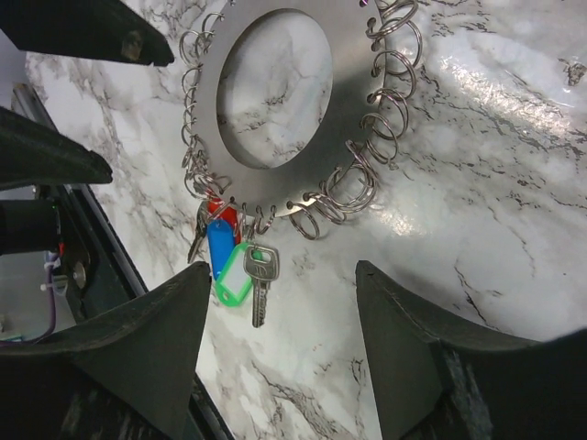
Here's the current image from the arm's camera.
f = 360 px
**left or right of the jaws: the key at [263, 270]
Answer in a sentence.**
With respect to the fingers, the key at [263, 270] is located on the left.

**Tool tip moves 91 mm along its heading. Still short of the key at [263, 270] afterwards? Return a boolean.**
false

